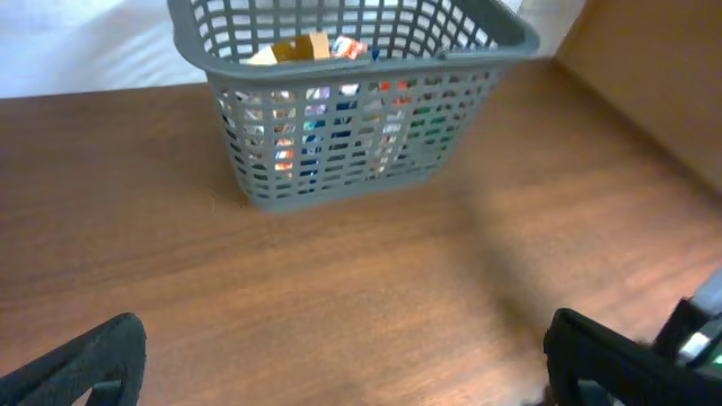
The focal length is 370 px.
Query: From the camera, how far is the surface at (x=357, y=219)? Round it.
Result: 0.59 m
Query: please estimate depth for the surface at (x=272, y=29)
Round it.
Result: 0.58 m
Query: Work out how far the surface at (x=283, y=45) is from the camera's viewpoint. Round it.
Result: 0.55 m
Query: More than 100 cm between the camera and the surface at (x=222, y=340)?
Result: nope
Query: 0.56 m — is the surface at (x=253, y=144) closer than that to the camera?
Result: yep
